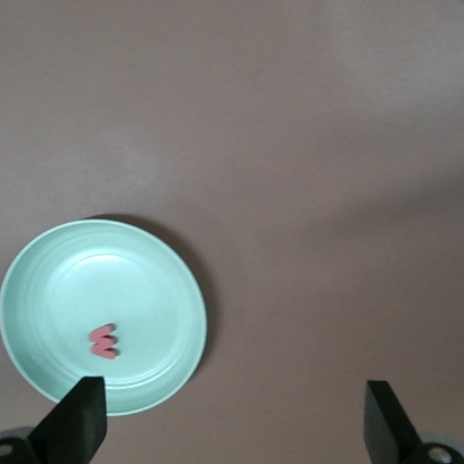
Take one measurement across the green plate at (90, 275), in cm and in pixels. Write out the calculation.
Actual size ≈ 19.9 cm
Edge pixels: (1, 290), (205, 341)
Size in pixels = √((205 − 1)² + (341 − 290)²) = 210 px
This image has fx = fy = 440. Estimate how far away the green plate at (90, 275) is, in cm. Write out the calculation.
Distance from the camera = focal length × actual size / size in pixels = 440 × 19.9 / 210 = 41.7 cm
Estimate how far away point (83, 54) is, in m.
0.402
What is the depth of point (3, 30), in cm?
39.8
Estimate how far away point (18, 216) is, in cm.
42.8
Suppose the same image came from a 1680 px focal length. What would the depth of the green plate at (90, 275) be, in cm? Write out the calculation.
Distance from the camera = focal length × actual size / size in pixels = 1680 × 19.9 / 210 = 159.2 cm
